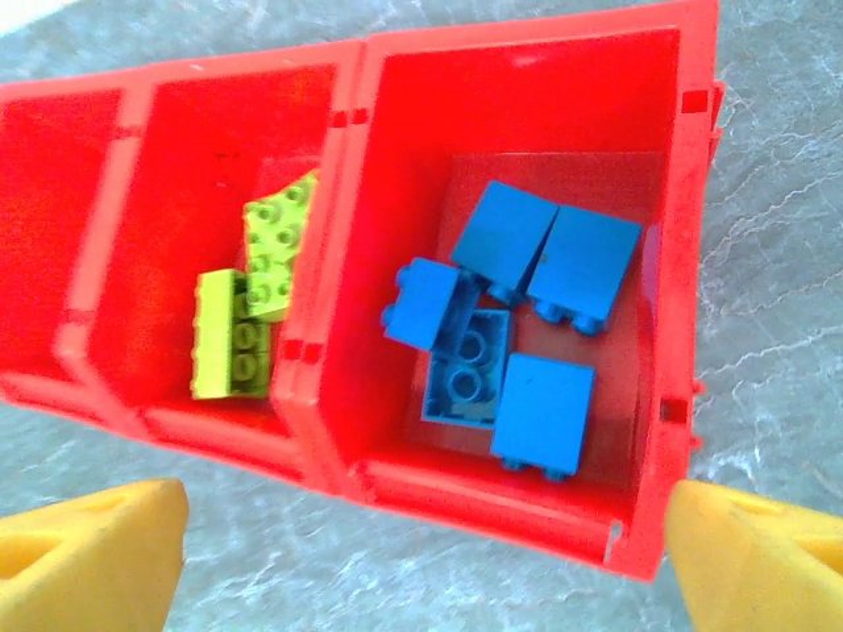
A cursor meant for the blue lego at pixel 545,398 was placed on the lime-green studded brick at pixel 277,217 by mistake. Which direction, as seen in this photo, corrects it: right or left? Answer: right
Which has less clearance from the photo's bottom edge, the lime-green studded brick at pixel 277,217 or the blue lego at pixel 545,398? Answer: the blue lego
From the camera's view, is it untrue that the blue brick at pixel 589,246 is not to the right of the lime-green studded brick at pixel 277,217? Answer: yes
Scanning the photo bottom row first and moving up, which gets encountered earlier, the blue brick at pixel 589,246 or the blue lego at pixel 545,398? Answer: the blue lego
